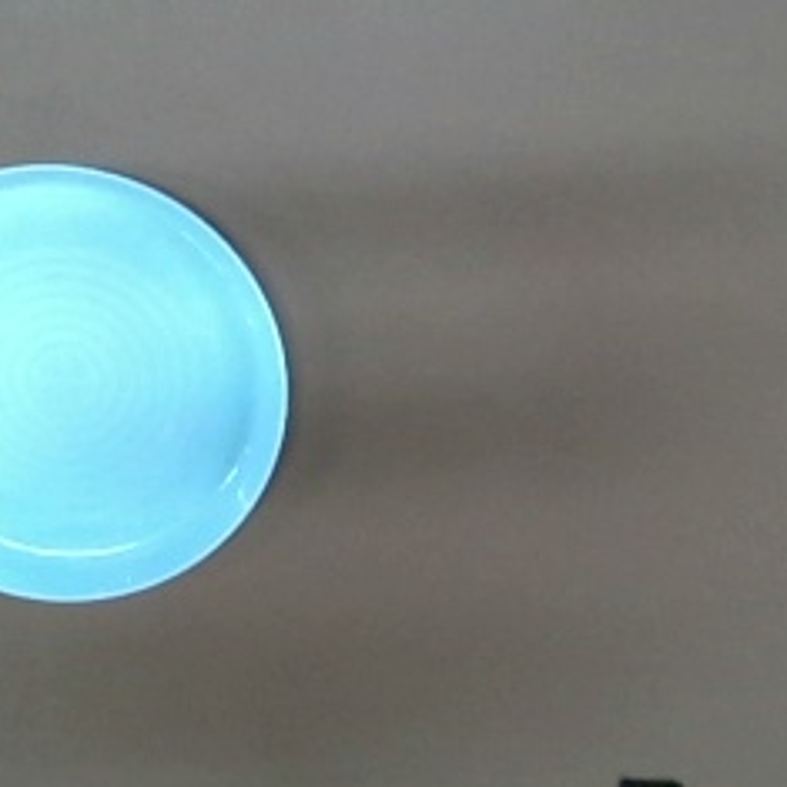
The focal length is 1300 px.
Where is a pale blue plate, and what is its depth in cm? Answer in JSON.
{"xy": [58, 383], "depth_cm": 54.0}
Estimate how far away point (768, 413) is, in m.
0.553
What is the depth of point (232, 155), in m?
0.521
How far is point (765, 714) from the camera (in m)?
0.591
